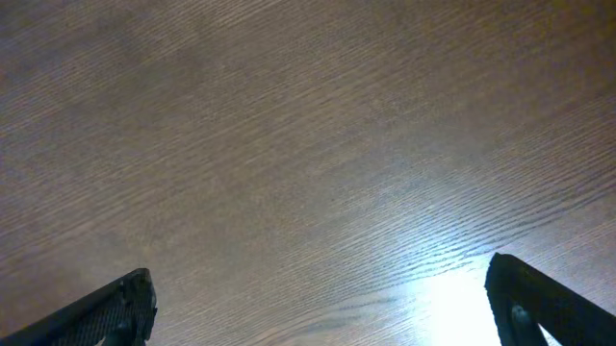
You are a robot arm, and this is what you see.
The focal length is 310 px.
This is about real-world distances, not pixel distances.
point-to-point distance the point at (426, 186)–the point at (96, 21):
304 mm
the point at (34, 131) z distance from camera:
252 mm
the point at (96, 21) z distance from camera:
247 mm
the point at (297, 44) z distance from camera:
256 mm
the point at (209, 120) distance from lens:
258 mm
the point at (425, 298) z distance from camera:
279 mm
